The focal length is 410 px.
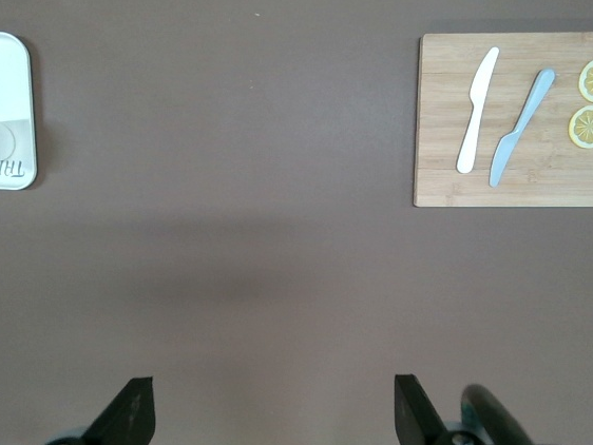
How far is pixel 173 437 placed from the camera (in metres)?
0.672

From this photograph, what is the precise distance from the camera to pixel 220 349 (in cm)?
64.7

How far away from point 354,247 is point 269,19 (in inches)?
13.68

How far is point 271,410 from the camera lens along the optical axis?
26.00 inches

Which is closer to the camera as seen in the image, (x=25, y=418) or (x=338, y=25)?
(x=338, y=25)

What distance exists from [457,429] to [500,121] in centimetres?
56.2

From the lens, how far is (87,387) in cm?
66.3

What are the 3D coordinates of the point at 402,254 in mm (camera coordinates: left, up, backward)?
(-161, -49, -618)

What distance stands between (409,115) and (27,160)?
566 millimetres

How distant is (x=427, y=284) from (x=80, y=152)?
1.835 ft

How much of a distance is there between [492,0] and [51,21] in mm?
618

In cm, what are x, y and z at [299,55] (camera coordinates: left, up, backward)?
(-0.4, 23.6, -58.2)

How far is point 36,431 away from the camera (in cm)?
67.6

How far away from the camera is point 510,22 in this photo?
567 mm

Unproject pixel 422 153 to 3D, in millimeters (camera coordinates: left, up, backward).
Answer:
(-181, 99, -585)

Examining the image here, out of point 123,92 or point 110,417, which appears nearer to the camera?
point 110,417

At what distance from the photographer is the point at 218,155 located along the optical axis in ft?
1.983

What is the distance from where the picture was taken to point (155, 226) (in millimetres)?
621

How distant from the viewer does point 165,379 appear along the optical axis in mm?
657

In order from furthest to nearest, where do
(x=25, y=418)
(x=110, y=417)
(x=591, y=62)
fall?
(x=25, y=418), (x=591, y=62), (x=110, y=417)

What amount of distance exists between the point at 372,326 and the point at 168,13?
549 mm

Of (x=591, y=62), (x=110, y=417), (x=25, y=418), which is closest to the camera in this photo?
(x=110, y=417)
